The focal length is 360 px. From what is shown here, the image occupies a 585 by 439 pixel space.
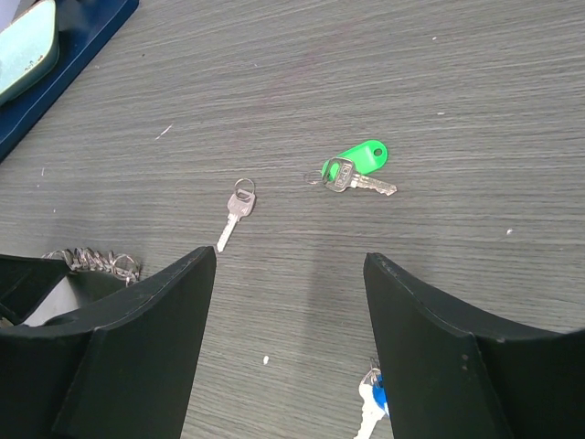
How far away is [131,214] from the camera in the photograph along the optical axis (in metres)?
0.336

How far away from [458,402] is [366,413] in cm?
15.9

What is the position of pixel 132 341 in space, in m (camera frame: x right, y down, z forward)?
(-0.035, 0.027, 0.077)

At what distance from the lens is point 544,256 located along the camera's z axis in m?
0.193

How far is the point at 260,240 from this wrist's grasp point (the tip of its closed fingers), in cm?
12.2

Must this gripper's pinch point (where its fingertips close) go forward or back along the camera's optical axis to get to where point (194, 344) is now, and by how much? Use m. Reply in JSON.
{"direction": "back", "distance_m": 0.026}

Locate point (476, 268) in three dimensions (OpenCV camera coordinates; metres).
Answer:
(0.105, 0.028, 0.205)

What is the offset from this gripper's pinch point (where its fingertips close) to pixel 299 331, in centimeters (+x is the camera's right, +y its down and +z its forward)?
(0.6, 5.6, 8.7)

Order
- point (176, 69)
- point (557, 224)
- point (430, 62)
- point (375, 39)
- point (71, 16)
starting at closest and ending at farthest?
point (557, 224)
point (430, 62)
point (375, 39)
point (176, 69)
point (71, 16)

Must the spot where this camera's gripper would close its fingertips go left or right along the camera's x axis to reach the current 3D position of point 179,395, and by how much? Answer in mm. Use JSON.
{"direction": "left", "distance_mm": 32}

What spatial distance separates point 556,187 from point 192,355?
0.687 feet

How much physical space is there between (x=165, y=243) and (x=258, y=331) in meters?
0.118

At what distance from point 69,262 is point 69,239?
0.084 feet

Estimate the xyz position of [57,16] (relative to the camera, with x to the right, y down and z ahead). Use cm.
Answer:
(-31.4, -26.8, 47.0)

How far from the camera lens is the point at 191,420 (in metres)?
0.250

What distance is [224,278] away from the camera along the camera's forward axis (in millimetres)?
273

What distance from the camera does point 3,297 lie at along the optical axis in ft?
0.883

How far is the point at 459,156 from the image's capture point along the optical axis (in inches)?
8.97

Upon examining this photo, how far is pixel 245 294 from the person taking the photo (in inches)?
10.29

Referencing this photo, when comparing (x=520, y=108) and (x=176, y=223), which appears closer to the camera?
(x=520, y=108)

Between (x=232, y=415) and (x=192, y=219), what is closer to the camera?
(x=232, y=415)

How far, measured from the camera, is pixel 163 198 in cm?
32.5

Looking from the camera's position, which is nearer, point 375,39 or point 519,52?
point 519,52

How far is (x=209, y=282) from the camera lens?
0.146 meters

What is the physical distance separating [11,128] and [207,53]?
309 millimetres

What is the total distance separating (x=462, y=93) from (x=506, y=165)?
5.9cm

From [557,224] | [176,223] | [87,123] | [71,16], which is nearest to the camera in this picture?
[557,224]
